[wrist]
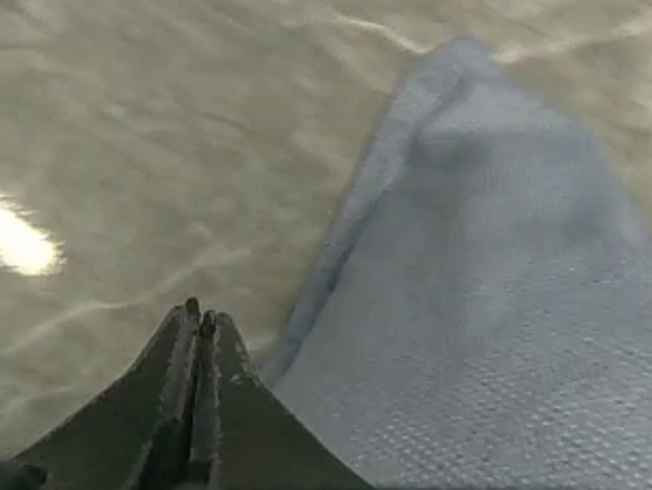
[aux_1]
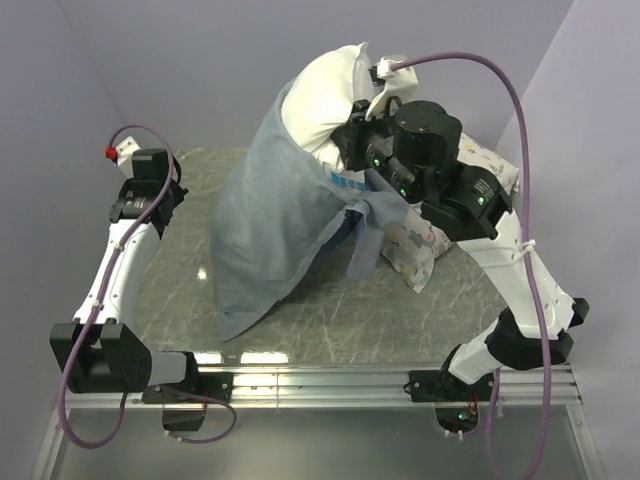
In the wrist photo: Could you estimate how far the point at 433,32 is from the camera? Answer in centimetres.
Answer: 44.1
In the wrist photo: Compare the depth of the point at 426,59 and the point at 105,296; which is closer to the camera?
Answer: point at 105,296
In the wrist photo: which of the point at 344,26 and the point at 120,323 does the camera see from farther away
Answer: point at 344,26
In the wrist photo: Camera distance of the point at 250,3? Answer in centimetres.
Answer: 39.8
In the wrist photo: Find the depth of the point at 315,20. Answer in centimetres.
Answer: 41.2
